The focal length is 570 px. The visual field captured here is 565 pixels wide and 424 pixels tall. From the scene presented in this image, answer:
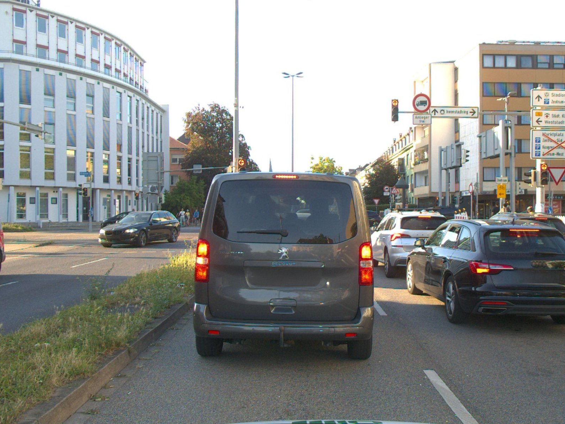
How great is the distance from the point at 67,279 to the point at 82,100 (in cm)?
5388

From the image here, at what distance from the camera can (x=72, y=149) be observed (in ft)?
203

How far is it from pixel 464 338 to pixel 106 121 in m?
64.1

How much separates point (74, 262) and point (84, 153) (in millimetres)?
48437

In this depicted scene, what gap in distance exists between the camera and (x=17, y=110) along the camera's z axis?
57.7 metres

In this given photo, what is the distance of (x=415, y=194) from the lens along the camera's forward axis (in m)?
72.2

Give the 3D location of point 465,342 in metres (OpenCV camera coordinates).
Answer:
(2.23, 1.52, 6.88)

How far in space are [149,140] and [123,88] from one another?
428 inches

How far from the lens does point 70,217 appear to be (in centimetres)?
6337

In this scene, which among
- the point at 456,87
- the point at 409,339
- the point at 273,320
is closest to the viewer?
the point at 273,320

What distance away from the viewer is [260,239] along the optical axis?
551cm

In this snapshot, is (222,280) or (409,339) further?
(409,339)

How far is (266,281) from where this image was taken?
18.1 feet

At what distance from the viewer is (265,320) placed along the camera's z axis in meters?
5.44

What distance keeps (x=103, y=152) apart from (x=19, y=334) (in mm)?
62375

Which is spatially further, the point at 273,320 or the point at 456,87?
the point at 456,87

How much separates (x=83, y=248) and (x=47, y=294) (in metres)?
14.4

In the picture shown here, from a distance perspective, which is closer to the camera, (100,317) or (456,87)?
(100,317)

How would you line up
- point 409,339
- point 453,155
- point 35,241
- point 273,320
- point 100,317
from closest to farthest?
point 273,320, point 100,317, point 409,339, point 35,241, point 453,155

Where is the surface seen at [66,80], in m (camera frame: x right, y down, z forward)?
(-22.86, -13.33, 61.43)

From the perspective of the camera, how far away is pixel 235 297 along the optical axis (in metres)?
5.50

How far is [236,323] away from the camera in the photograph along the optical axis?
5.38m

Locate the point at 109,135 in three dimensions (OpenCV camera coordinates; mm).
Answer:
(-19866, -8383, 66640)
